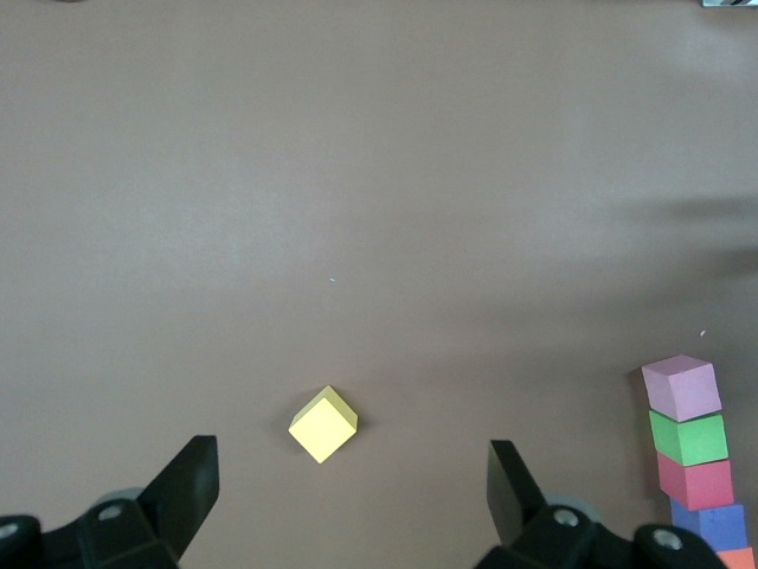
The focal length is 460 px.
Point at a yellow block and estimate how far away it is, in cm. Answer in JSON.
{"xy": [325, 423], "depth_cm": 57.8}
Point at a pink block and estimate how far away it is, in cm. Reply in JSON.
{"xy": [701, 486], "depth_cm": 59.2}
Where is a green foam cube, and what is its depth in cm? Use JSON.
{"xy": [695, 441], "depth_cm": 58.9}
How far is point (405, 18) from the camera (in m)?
0.61
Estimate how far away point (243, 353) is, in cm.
63.0
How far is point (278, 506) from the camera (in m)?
0.65
